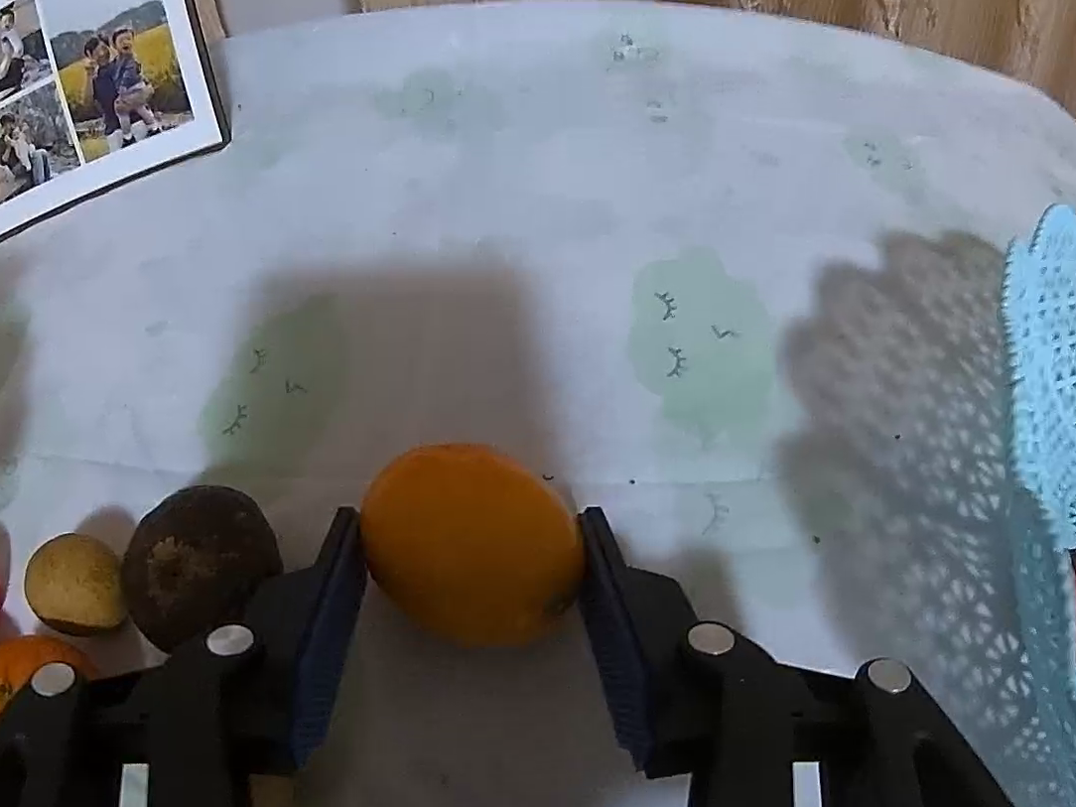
- 20 millimeters: is the orange fruit located at 473,548 wider than that?
- Yep
